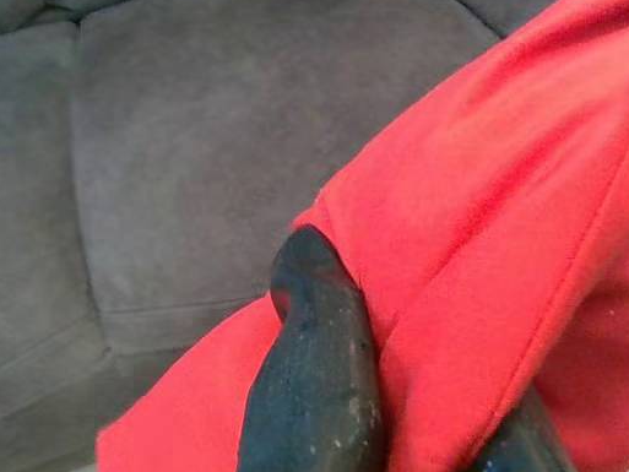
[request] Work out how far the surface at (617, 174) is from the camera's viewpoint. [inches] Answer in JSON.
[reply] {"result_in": 2.4}
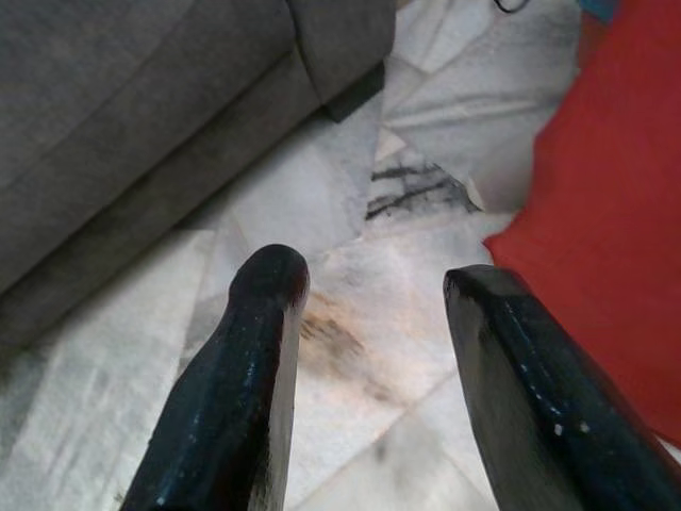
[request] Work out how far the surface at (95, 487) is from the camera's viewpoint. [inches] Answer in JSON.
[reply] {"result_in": 25.8}
